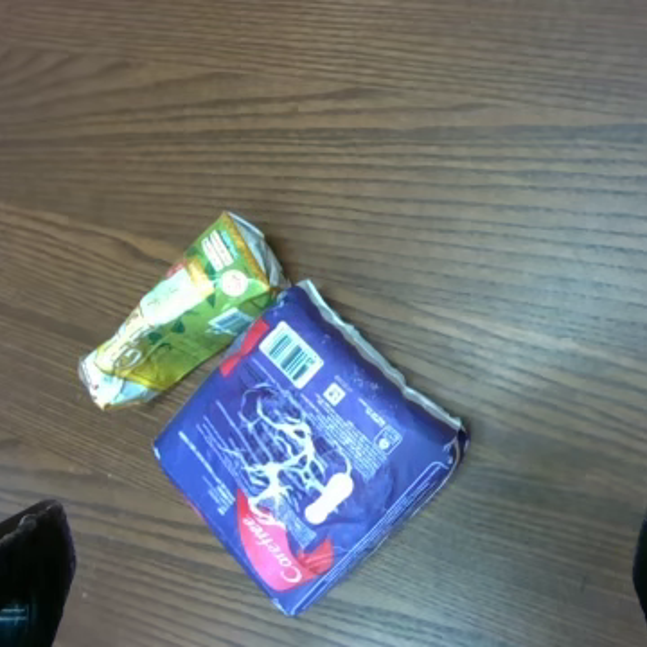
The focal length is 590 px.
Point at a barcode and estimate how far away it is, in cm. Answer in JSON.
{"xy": [286, 349], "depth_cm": 29.7}
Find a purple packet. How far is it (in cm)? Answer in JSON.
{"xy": [306, 448], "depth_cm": 28.7}
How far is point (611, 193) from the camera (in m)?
0.308
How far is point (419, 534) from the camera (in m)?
0.326
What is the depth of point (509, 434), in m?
0.315
